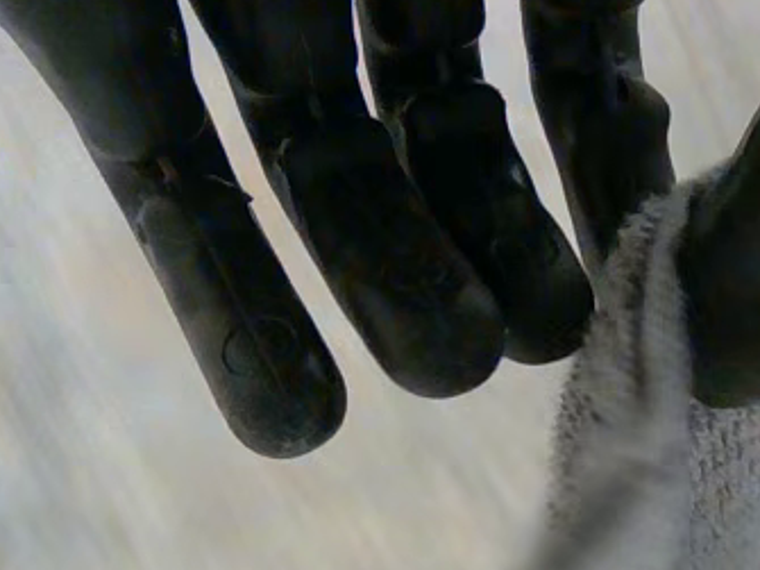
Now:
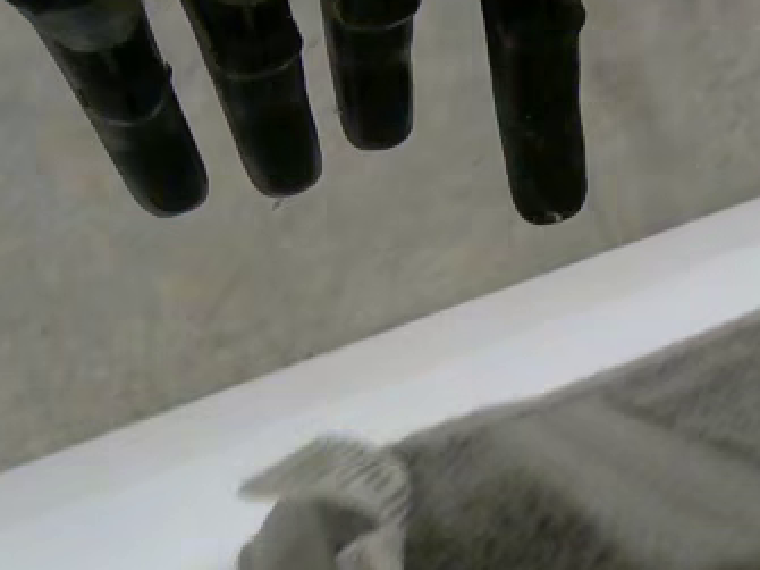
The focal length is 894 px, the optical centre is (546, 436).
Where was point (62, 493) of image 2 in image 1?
out of view
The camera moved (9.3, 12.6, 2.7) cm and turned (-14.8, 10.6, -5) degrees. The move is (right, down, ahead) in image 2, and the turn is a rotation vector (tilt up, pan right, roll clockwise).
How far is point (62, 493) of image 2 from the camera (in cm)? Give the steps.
Match in image 1: out of view, so can't triangulate
Depth by eye ≈ 42.4 cm
